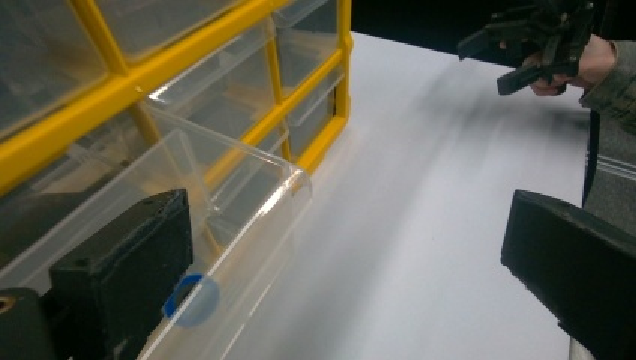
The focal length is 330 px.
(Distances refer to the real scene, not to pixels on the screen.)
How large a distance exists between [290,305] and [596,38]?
46.5cm

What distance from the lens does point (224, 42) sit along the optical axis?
209mm

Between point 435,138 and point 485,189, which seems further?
point 435,138

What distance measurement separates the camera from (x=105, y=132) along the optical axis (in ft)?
0.585

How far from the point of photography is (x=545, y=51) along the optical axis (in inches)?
13.75

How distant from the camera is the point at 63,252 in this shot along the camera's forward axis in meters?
0.134

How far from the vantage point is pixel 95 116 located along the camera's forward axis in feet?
0.507

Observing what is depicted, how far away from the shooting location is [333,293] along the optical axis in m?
0.307

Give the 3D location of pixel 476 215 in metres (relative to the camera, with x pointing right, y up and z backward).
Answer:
(0.176, -0.039, -0.361)

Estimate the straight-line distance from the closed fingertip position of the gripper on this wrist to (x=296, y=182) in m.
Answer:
0.032

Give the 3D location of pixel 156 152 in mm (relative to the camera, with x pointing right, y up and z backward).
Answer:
(-79, 14, -159)

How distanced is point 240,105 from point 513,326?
299mm

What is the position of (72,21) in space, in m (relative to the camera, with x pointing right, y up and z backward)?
(-0.107, 0.069, -0.141)

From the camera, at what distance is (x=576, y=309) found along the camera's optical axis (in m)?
0.072

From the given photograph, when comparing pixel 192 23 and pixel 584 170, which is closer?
pixel 192 23

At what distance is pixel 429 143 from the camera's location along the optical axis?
0.441 meters

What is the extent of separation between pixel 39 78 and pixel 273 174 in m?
0.106

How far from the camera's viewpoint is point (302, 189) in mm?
142

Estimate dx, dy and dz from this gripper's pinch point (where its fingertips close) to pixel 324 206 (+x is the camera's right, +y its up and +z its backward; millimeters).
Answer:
(-2, -23, -263)

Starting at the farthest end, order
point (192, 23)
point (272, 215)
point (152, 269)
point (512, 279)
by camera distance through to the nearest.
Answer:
point (512, 279) → point (192, 23) → point (272, 215) → point (152, 269)

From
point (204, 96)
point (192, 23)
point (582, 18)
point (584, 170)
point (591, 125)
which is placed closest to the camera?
point (192, 23)

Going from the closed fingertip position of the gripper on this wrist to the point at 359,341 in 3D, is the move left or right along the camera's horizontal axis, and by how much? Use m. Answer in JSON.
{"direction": "right", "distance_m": 0.026}

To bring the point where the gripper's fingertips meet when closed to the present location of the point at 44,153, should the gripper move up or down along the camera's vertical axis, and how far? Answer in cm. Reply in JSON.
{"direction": "up", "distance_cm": 1.9}

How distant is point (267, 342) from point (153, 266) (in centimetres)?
24.1

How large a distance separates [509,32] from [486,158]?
161 millimetres

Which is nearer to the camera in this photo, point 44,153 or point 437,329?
point 44,153

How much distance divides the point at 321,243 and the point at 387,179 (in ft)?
0.395
